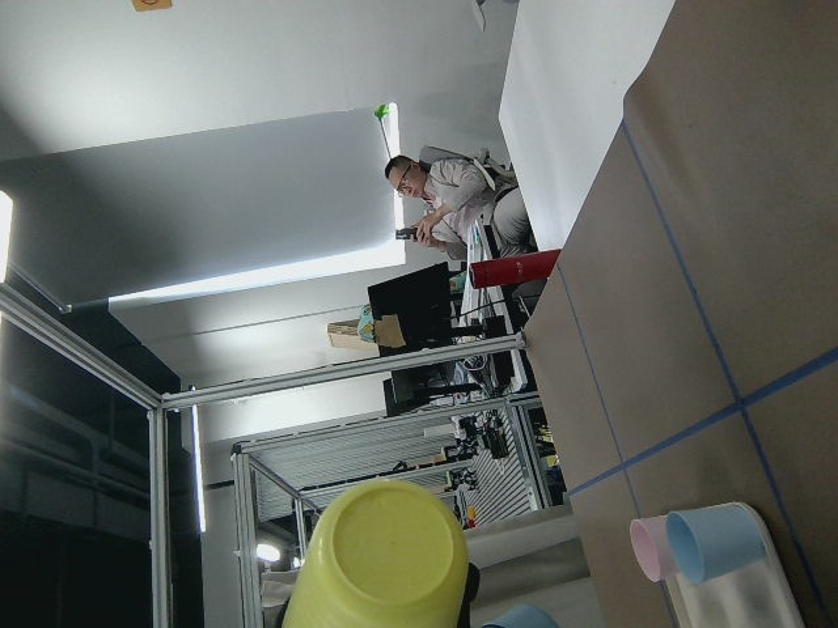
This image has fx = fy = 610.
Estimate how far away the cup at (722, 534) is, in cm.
68.6
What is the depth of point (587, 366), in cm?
112.0
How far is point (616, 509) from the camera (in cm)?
110.4
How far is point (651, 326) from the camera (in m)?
0.83
